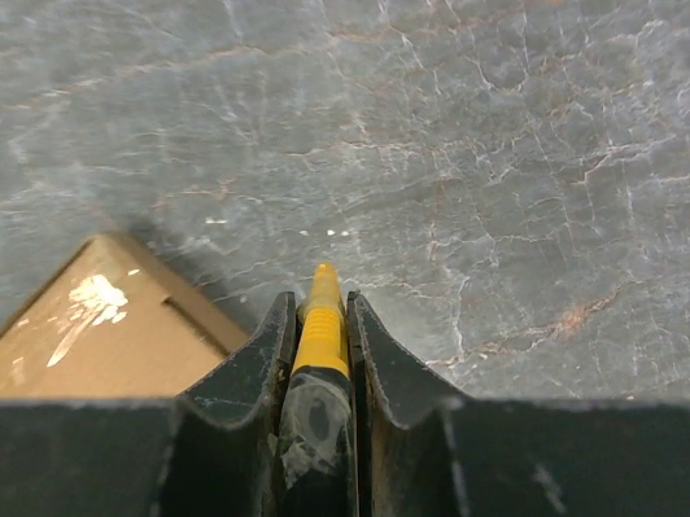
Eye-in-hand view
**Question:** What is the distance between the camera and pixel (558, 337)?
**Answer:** 10.6 inches.

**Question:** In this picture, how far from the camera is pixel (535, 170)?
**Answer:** 10.4 inches.

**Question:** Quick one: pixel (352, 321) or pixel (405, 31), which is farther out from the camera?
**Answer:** Pixel (405, 31).

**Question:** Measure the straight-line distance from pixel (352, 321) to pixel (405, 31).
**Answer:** 7.4 inches.

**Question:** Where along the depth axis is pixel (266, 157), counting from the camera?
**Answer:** 9.9 inches.

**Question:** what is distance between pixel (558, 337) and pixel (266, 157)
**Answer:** 7.0 inches.

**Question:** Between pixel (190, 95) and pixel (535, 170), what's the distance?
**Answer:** 7.1 inches.

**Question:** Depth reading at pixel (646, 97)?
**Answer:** 10.5 inches.

